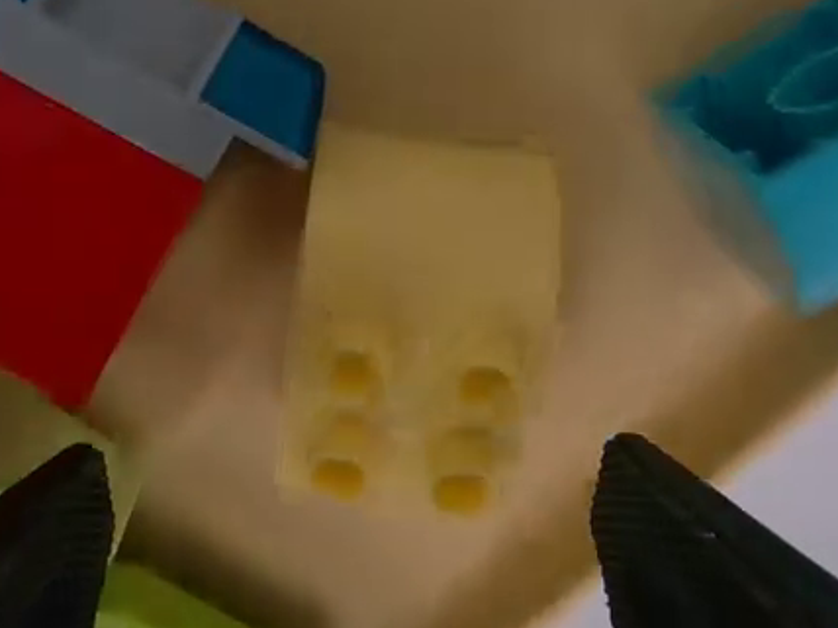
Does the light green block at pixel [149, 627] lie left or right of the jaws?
left
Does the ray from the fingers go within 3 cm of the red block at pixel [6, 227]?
no
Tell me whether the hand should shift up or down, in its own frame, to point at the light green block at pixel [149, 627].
down
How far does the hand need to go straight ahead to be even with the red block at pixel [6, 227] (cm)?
0.7 cm
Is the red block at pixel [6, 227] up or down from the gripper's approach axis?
up
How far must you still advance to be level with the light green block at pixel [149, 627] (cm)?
0.9 cm
